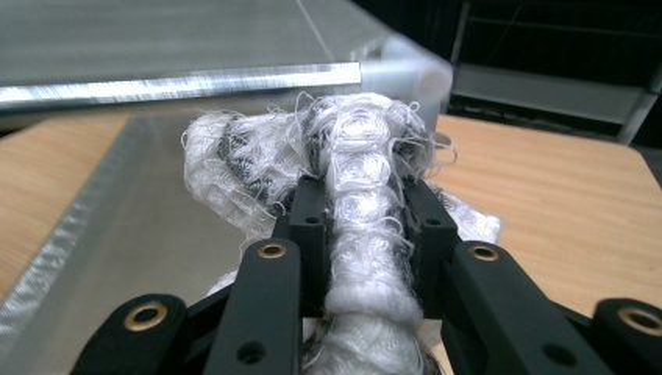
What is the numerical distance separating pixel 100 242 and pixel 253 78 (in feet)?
0.920

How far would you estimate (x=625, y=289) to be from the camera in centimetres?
26.3

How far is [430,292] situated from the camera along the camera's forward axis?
8.1 cm

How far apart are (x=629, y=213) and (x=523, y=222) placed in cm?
11.1

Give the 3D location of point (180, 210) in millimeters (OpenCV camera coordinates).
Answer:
(-153, 23, 345)

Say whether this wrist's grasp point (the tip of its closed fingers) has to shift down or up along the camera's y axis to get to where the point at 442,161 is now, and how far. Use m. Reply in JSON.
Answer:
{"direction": "up", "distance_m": 0.038}

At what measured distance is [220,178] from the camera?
0.119 meters

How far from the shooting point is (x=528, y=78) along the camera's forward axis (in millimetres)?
1478

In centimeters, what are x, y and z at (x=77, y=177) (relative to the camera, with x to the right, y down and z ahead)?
(-29.7, -1.2, 39.5)

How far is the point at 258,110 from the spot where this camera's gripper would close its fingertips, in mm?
49

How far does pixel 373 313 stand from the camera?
0.074 metres

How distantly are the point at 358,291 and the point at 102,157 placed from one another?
46.9cm

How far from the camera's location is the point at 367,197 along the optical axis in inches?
3.44

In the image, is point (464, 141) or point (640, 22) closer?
point (464, 141)

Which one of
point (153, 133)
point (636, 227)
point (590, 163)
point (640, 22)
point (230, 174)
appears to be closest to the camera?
point (230, 174)

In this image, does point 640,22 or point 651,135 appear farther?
point 651,135

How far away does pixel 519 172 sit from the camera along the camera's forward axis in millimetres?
395

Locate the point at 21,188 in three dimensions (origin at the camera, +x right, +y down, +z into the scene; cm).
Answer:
(-34.9, 0.1, 37.9)

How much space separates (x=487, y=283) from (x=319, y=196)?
0.044 meters

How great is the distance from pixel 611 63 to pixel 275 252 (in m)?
1.800

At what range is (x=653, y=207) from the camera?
0.343 m

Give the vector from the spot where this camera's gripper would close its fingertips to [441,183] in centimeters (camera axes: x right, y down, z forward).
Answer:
(11.5, -1.1, 26.7)

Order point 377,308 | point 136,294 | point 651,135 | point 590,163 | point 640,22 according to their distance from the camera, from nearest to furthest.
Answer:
point 377,308
point 136,294
point 590,163
point 640,22
point 651,135

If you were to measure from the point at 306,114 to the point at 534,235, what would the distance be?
11.56 inches

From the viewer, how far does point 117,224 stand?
1.080ft

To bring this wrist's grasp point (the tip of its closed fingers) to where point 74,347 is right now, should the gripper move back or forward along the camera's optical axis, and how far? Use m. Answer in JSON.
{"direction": "forward", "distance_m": 0.117}
